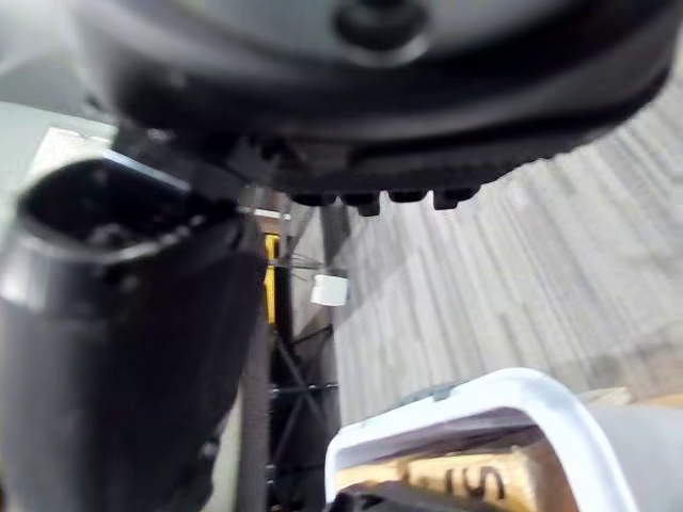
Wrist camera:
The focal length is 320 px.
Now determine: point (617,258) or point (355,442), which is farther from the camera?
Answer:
point (617,258)
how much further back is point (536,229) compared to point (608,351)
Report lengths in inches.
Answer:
approx. 5.7in
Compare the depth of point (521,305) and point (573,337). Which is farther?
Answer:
point (521,305)
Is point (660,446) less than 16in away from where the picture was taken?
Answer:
yes
